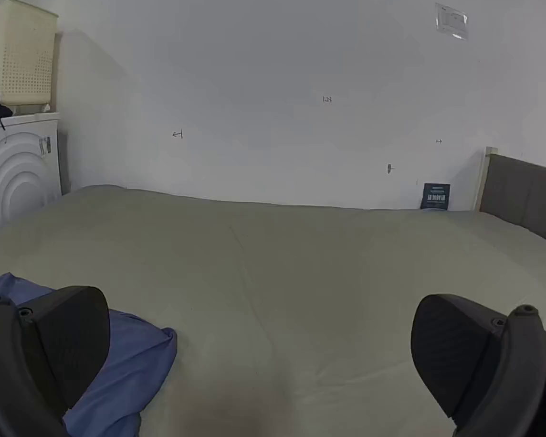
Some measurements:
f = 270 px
Prompt: Measure how much further back the point at (310, 136) is relative to the point at (434, 279).
(a) 48 centimeters
(b) 88 centimeters
(c) 26 centimeters
Response: (a)

Prompt: Measure how much further back the point at (433, 129) is relative to the point at (396, 229).
(a) 10 centimeters
(b) 17 centimeters
Response: (b)

Prompt: Is the point at (442, 223) more distant from the camera than 50 centimeters?
(a) No
(b) Yes
Response: (b)

Prompt: Please verify whether the lens is less than 190 centimeters from the point at (308, 67).
(a) No
(b) Yes
Response: (b)

